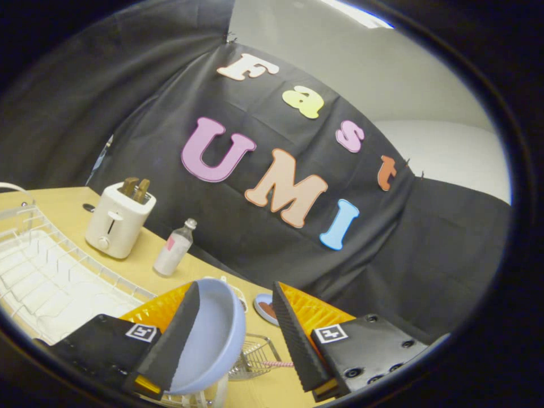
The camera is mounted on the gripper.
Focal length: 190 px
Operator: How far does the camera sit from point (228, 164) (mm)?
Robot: 839 millimetres
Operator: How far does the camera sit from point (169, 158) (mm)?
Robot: 747 millimetres
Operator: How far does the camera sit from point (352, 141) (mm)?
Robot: 1075 millimetres
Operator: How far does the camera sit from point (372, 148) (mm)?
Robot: 1131 millimetres
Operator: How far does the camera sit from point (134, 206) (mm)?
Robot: 346 millimetres
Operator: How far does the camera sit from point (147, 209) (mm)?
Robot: 387 millimetres
